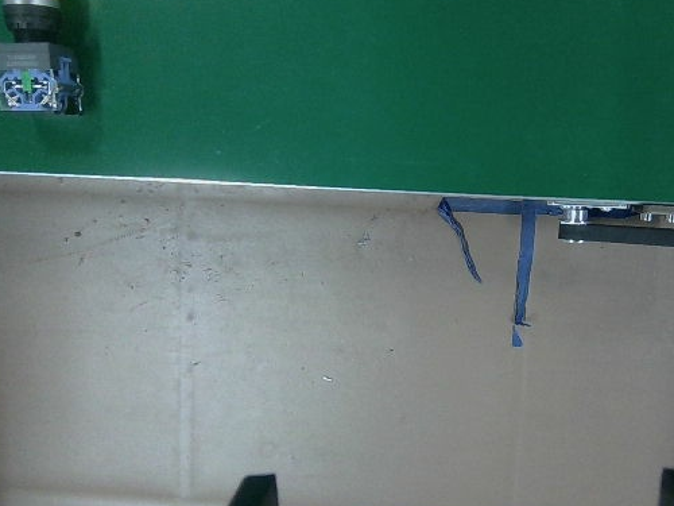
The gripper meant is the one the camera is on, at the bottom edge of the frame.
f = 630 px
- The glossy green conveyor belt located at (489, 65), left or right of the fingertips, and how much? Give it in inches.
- Maybe 1.1 inches right.
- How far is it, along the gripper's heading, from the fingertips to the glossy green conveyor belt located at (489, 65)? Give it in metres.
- That'd be 0.229 metres.
